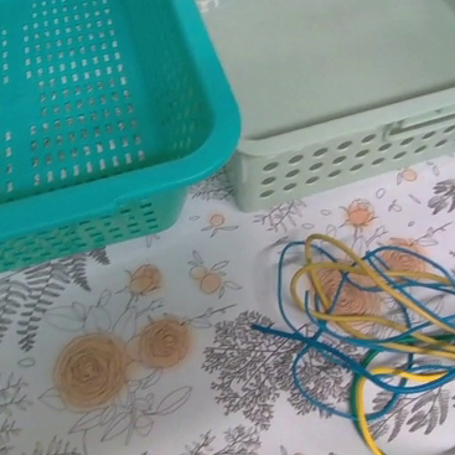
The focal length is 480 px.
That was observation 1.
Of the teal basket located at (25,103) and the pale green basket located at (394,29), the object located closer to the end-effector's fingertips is the teal basket.
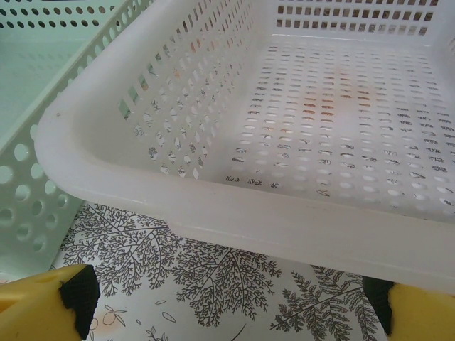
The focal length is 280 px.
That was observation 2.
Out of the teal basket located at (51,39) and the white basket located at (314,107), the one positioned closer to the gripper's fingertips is the white basket.
